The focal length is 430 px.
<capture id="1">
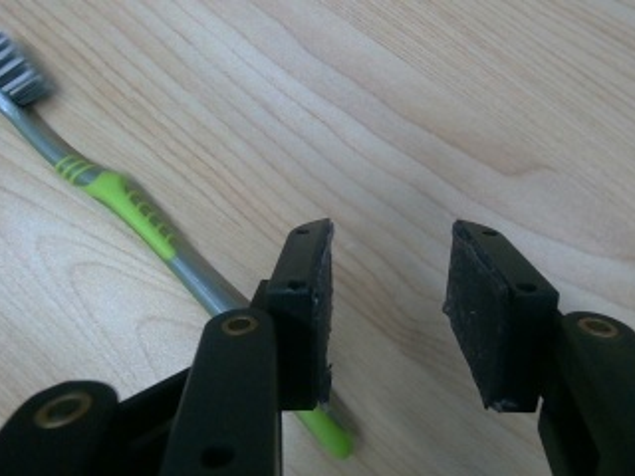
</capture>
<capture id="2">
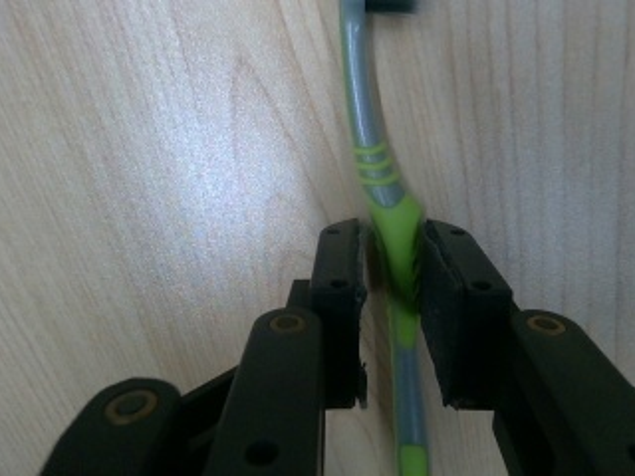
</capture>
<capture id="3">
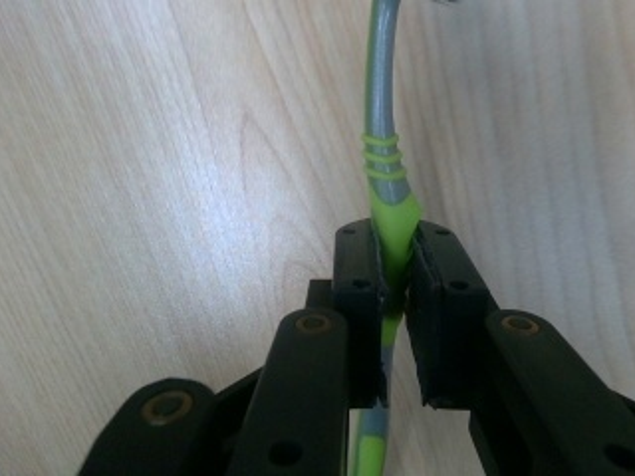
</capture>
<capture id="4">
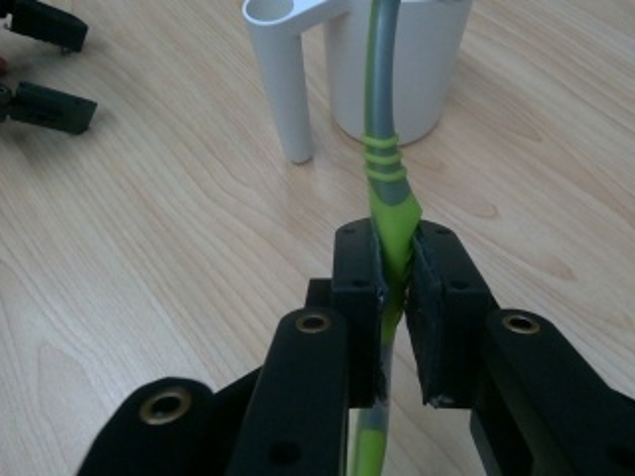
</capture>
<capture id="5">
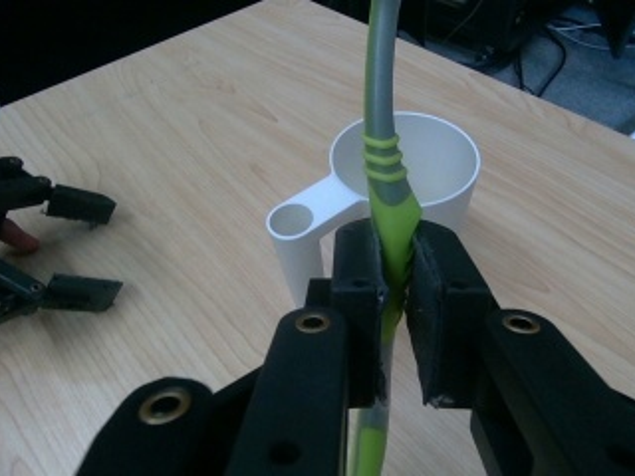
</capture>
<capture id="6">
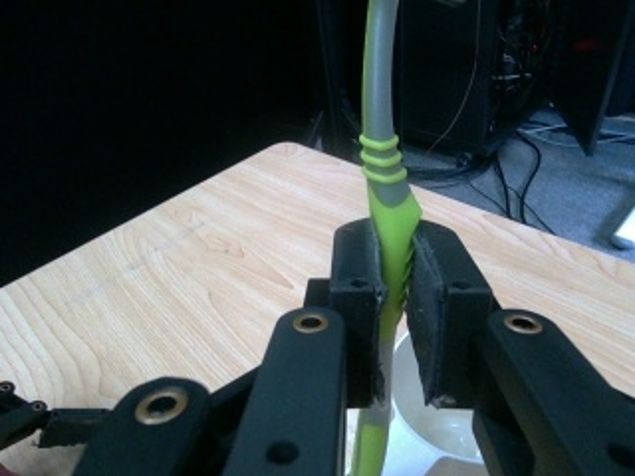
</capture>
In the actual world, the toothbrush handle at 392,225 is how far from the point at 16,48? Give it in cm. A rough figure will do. 92
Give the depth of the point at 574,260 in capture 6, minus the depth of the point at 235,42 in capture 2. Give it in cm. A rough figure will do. 26
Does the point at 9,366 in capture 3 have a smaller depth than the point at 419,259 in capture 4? No.
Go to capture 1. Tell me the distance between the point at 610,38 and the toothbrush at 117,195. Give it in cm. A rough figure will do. 19
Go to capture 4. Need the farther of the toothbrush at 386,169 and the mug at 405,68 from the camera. mug
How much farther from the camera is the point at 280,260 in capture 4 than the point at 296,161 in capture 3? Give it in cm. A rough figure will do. 10
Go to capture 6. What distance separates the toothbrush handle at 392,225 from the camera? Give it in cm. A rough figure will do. 10
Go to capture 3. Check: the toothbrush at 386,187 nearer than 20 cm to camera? Yes.
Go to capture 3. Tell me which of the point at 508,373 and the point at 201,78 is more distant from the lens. point at 201,78
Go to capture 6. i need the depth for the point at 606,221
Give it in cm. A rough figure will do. 124
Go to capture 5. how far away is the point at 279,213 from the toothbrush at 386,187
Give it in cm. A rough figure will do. 11
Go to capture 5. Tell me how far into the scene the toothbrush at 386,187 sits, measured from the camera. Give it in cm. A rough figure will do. 9
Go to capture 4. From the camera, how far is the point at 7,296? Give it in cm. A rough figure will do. 23
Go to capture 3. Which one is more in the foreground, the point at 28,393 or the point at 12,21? point at 12,21
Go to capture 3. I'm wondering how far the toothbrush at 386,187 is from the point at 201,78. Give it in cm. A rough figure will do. 7
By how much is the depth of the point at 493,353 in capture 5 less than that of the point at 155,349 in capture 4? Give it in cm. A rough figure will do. 15
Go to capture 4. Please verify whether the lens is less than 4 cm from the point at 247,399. No.
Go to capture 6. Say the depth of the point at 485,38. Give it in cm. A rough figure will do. 123
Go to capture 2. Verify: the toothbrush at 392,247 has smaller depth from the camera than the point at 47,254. Yes.
